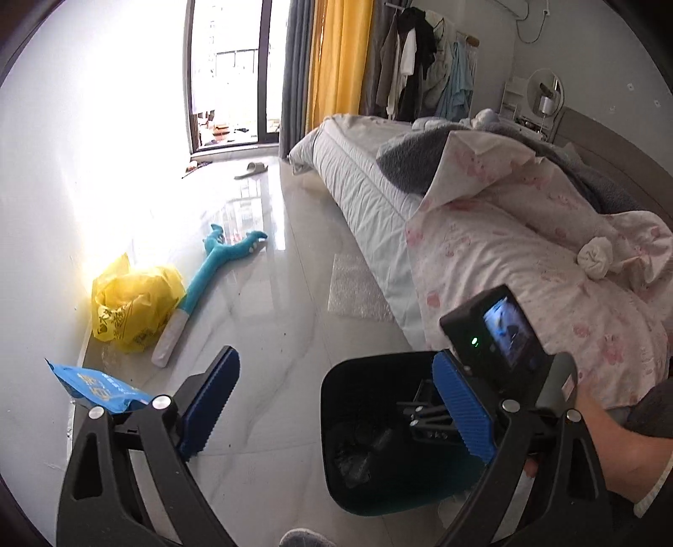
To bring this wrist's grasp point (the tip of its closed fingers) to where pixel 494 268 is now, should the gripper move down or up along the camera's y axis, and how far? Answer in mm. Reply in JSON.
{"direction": "up", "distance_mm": 50}

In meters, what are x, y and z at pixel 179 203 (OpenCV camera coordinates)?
(-0.885, -0.433, 1.241)

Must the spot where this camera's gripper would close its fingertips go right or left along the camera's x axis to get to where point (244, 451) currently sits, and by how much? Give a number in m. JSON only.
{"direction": "left", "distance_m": 0.200}

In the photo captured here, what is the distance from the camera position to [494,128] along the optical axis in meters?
0.344

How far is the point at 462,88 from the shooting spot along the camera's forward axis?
1426 mm

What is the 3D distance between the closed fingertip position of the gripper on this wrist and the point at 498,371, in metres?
0.105

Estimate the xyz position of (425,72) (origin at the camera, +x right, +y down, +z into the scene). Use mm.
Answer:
(685, -1557, 1400)

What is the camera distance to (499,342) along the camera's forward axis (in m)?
0.141

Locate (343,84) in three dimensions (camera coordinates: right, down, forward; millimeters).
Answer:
(64, -1419, 1505)

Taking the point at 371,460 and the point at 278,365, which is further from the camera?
the point at 278,365

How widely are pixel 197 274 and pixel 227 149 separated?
1.557 meters

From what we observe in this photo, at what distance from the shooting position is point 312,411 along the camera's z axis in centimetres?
55.1

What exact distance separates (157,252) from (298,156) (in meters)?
0.821

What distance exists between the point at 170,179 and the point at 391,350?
158.9 cm

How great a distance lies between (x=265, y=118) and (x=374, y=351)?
2015 millimetres

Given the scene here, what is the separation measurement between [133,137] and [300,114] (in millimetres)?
1162

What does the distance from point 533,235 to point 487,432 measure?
1.423 ft

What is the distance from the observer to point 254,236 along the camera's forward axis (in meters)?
0.963

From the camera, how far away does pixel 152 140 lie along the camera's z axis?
97.0 centimetres

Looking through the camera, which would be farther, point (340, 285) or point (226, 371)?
point (340, 285)

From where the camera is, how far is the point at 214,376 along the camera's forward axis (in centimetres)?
8.8

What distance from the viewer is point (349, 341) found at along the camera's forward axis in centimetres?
70.3

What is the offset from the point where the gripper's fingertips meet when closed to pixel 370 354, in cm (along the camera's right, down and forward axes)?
(9.7, 16.9, 54.5)

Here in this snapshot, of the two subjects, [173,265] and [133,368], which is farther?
[173,265]

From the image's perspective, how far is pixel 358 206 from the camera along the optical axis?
2.234ft

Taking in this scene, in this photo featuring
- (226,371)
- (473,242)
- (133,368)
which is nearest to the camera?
(226,371)

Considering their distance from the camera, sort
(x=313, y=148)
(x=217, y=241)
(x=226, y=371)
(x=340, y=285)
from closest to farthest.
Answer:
(x=226, y=371)
(x=340, y=285)
(x=217, y=241)
(x=313, y=148)
